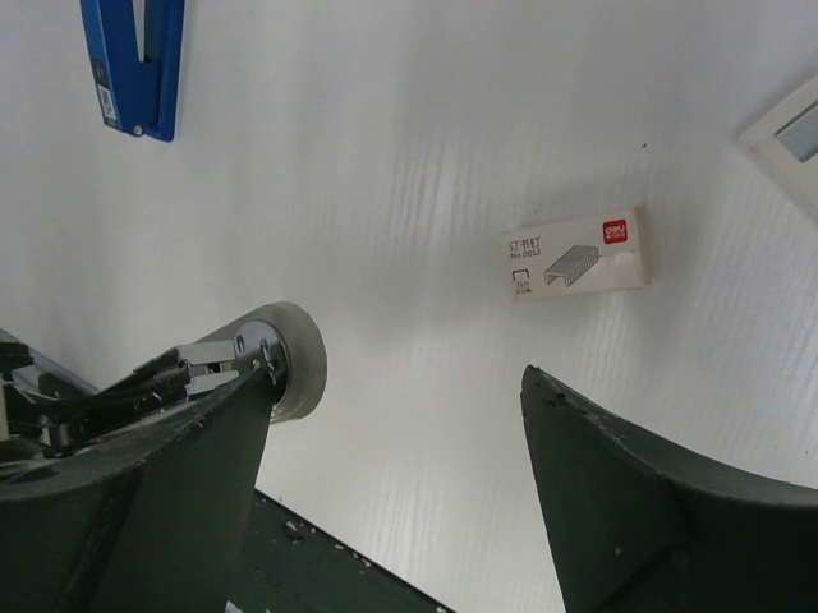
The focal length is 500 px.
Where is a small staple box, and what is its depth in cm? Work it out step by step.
Pixel: (597, 252)
Opposite edges: (511, 264), (646, 246)
Apparent span = √((646 − 511)² + (264 − 246)²) = 136 px
Physical span ≈ 5.2 cm
Distance = focal length × physical span ÷ apparent span = 500 × 5.2 ÷ 136 = 19.1 cm
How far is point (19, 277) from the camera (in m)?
0.523
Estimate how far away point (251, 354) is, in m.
0.151
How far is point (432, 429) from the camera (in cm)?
26.9
